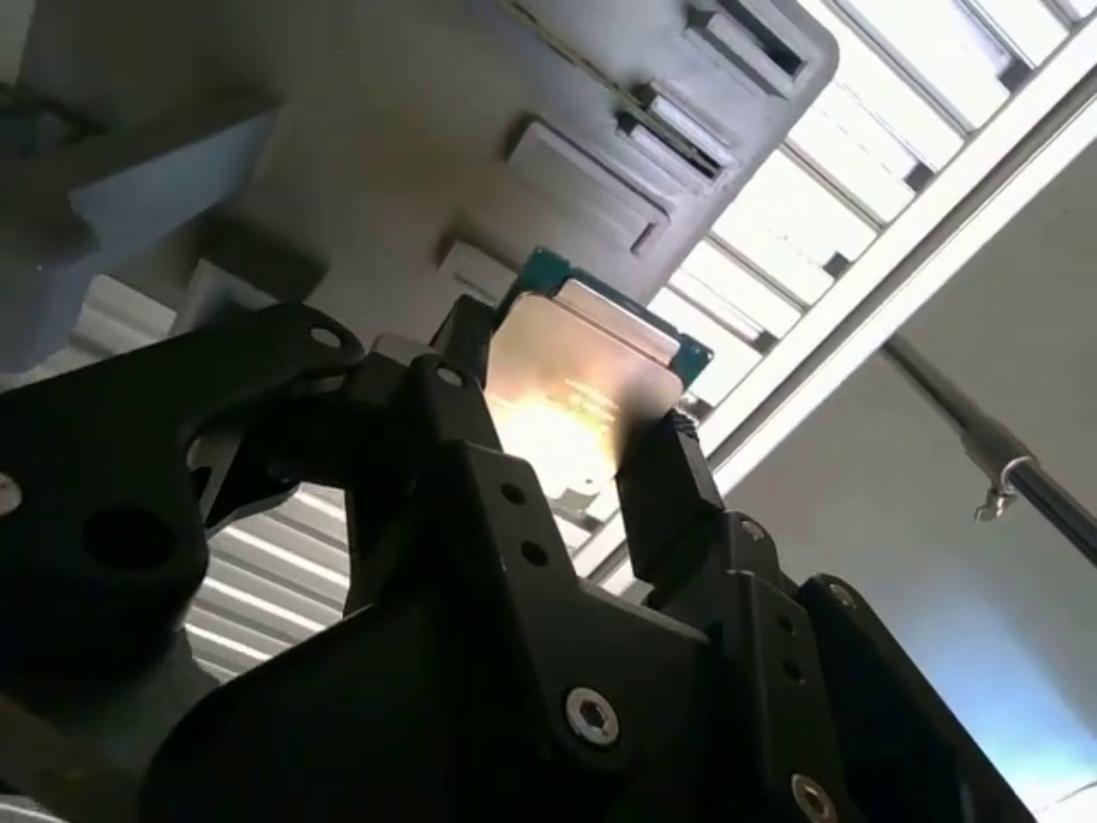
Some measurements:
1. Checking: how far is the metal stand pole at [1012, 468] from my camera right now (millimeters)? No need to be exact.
Approximately 417 mm.
